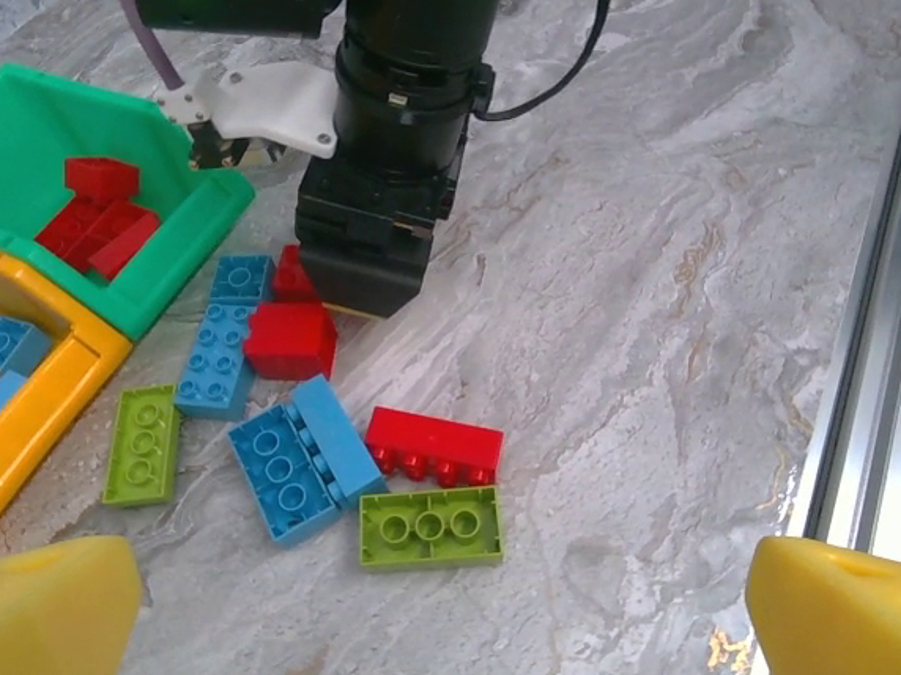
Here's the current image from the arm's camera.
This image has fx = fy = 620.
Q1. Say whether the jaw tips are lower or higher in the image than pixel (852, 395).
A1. In the image, the jaw tips appear lower than pixel (852, 395).

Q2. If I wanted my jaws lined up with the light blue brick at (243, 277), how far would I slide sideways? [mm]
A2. The lateral offset of the light blue brick at (243, 277) from the gripper fingertips is 116 millimetres left.

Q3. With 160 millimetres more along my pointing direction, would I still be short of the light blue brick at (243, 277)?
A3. Yep

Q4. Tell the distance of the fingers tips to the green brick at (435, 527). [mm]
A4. The green brick at (435, 527) lies roughly 197 millimetres from the fingertips.

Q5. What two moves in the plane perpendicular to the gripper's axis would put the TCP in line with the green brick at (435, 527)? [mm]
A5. The alignment correction needed for the green brick at (435, 527) in gripper coordinates is 1 millimetre left and 128 millimetres down.

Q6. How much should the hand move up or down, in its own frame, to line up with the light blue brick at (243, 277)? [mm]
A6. The TCP, moving up or down in the gripper frame to center on the light blue brick at (243, 277), needs to go 52 millimetres down.

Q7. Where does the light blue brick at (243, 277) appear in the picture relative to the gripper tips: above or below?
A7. In the picture, the light blue brick at (243, 277) is above the gripper tips.

